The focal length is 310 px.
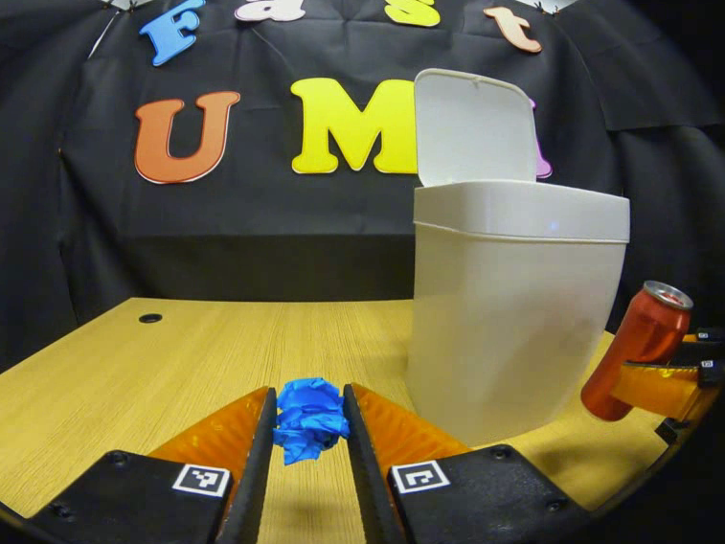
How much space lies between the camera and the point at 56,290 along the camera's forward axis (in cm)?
52.6

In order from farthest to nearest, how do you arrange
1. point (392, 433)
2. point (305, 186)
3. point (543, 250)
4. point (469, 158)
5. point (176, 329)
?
1. point (305, 186)
2. point (176, 329)
3. point (469, 158)
4. point (543, 250)
5. point (392, 433)

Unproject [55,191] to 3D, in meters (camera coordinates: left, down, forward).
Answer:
(0.833, -0.255, 0.492)

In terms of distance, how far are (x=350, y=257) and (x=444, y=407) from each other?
0.527 metres

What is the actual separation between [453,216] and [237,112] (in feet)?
2.250

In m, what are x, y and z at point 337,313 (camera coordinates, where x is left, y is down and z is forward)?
(0.055, 0.107, 0.687)

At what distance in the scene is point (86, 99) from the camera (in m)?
0.477

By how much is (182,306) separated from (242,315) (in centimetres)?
17.0

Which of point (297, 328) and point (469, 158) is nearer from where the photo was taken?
point (469, 158)

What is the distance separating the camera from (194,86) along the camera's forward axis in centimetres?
58.9

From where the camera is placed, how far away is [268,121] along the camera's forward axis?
0.654 metres

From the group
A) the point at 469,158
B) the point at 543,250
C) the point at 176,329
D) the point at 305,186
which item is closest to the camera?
the point at 543,250

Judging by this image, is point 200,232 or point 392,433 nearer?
point 392,433

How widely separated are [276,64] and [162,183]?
480 millimetres

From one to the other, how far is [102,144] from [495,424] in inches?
41.65

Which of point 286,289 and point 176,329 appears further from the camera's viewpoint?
point 286,289

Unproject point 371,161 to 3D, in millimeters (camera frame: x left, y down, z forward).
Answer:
(-29, -307, 711)

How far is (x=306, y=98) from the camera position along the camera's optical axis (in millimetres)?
656

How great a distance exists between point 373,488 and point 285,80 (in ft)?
2.874

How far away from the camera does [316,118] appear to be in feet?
2.201

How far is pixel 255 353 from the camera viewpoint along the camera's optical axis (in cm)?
46.7

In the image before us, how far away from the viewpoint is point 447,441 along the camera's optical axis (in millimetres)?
92

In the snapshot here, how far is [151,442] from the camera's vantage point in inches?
8.67
